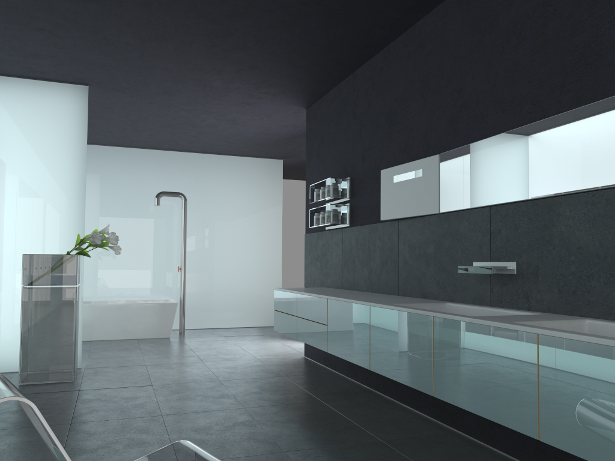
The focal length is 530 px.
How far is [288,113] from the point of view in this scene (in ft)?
27.7

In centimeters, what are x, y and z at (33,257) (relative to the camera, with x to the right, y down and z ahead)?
(-316, 18, 614)

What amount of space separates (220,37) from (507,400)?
4550 millimetres

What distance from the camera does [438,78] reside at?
487 cm

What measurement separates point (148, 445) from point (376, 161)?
370 centimetres

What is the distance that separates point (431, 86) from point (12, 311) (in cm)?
570

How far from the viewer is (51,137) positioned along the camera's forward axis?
22.9 feet

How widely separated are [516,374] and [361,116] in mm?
4222

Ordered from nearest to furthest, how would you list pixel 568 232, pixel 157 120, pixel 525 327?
pixel 525 327 < pixel 568 232 < pixel 157 120

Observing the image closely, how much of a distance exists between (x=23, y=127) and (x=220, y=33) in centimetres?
315

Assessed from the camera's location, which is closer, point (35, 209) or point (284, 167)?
point (35, 209)

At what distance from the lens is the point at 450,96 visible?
15.4ft

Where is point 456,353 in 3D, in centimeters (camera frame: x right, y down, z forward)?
(93, 69, 331)

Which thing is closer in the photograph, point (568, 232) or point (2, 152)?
point (568, 232)

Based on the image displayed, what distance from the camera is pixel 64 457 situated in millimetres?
2206

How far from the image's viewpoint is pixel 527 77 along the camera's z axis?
12.5 ft

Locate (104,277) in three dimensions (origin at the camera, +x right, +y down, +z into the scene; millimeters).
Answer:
(-4081, 715, 10719)

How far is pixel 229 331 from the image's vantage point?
36.3 ft

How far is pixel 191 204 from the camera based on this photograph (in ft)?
37.3

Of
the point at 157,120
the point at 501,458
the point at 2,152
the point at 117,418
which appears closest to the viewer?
the point at 501,458

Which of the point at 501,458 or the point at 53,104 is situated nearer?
the point at 501,458

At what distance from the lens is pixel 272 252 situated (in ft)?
39.2

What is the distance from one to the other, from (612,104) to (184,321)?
8.82 meters
